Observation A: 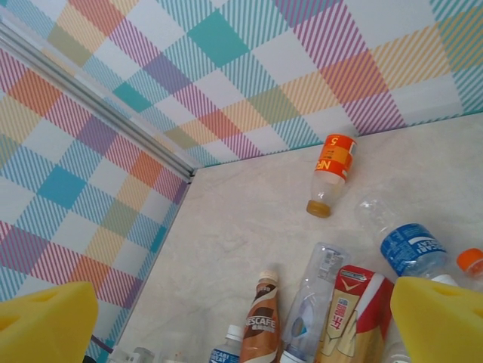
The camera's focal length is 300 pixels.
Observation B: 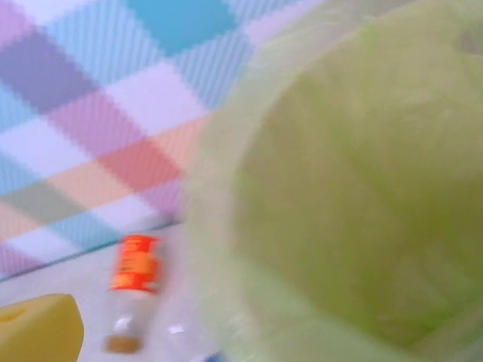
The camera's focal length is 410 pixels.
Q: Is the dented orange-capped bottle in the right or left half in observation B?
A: left
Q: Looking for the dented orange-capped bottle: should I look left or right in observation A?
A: right
